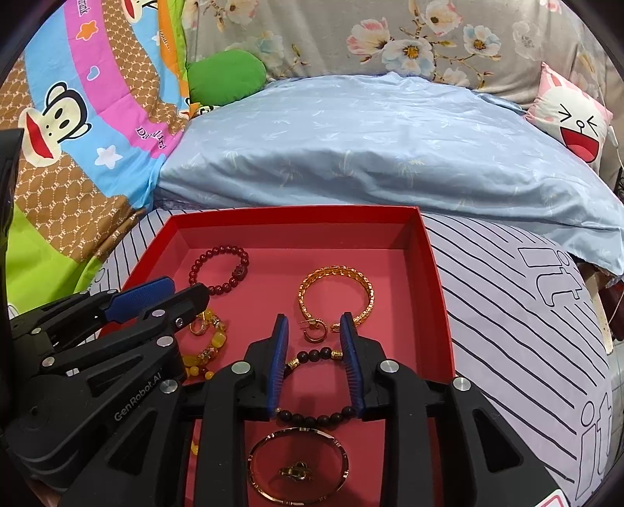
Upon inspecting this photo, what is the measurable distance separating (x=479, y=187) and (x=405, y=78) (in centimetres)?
76.2

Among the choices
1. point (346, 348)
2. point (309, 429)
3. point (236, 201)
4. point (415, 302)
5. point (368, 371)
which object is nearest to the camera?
point (368, 371)

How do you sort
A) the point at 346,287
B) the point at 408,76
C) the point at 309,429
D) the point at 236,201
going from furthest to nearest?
the point at 408,76 → the point at 236,201 → the point at 346,287 → the point at 309,429

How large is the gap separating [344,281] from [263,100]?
28.18 inches

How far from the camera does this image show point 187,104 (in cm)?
57.2

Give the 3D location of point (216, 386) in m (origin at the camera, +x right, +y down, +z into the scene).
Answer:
(-0.031, 0.040, 0.066)

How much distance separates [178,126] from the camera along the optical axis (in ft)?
1.596

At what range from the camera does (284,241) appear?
0.222 metres

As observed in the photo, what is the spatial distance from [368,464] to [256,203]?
36.5cm

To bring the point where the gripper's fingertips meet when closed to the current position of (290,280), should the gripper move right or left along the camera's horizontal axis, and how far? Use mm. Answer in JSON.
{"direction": "left", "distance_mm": 21}

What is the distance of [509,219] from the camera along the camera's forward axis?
11.06 inches

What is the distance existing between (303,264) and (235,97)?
2.876ft

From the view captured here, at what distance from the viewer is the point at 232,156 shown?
0.335 meters

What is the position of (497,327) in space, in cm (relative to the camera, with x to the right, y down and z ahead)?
(14.7, 5.1, 14.6)

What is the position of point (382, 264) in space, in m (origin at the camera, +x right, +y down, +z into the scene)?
(0.060, 0.002, 0.202)

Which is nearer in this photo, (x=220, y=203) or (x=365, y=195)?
(x=365, y=195)

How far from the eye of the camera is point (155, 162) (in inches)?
14.88

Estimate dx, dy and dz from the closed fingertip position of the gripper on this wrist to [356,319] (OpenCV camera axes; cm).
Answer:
(3.0, 0.4, 3.7)

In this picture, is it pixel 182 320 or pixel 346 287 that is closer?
pixel 182 320

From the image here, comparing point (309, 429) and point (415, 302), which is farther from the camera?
point (415, 302)

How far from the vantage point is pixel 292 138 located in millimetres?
348

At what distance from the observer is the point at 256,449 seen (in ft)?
0.379

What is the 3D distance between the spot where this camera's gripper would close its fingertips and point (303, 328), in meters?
0.047

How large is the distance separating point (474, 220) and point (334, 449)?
0.860 ft

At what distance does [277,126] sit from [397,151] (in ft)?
0.793

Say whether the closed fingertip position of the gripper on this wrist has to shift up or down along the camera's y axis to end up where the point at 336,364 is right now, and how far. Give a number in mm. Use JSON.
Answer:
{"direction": "down", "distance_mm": 32}

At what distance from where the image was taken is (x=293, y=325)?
177 mm
